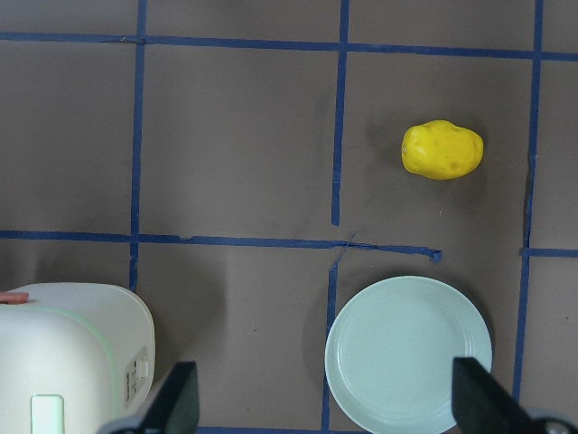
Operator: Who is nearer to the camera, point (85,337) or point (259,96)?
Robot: point (85,337)
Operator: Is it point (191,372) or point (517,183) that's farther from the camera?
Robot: point (517,183)
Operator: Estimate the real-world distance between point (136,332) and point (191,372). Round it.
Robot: 33 cm
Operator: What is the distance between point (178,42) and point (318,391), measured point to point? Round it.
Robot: 46 cm
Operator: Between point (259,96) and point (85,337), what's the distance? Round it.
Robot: 32 cm
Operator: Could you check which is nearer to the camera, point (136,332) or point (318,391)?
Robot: point (136,332)
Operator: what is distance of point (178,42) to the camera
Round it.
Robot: 50 cm
